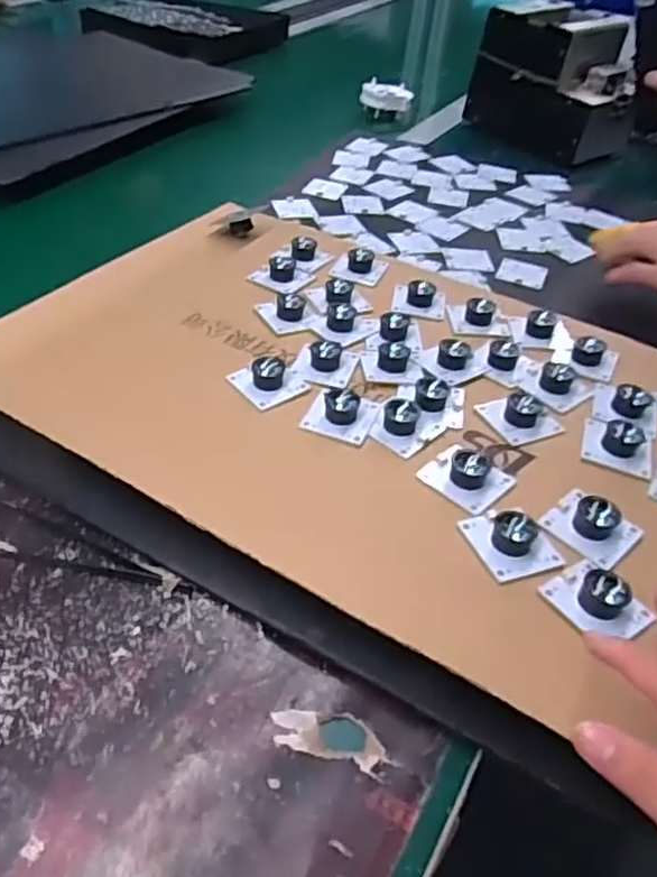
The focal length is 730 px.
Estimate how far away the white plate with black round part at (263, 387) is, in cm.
49.6
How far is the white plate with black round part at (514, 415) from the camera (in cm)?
47.9
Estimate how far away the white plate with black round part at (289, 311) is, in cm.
56.3
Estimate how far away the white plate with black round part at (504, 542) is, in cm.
39.5
